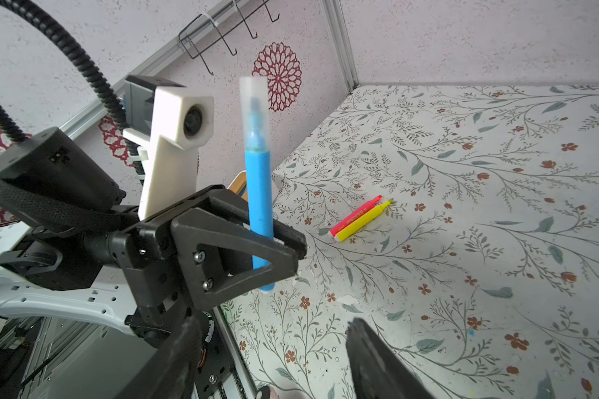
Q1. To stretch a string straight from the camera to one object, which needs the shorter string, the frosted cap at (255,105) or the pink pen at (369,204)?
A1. the frosted cap

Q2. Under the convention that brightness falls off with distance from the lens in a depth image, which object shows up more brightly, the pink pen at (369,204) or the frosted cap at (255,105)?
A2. the frosted cap

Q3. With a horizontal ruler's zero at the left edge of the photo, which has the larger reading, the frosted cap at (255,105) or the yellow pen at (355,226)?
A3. the yellow pen

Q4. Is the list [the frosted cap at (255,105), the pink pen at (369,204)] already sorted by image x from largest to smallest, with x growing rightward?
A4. no

